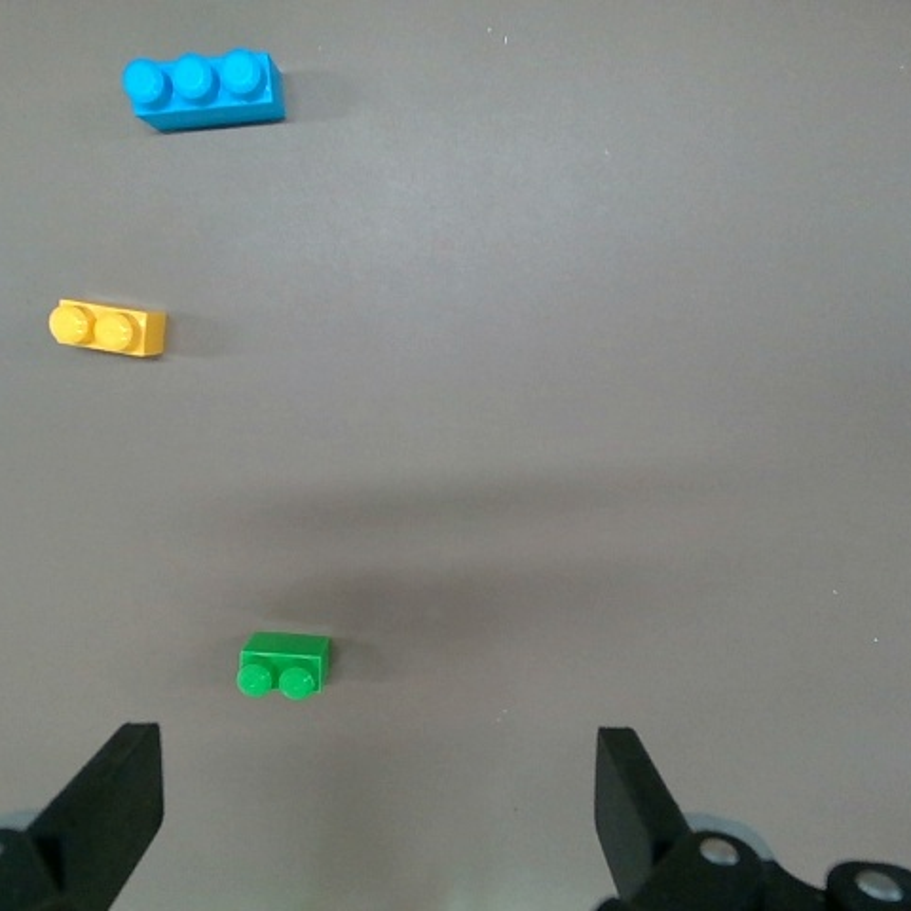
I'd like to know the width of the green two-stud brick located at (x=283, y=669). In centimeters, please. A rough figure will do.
7 cm
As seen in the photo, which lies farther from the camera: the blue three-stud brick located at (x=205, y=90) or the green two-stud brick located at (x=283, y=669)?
the green two-stud brick
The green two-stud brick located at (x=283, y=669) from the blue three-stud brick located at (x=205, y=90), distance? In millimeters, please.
406 mm
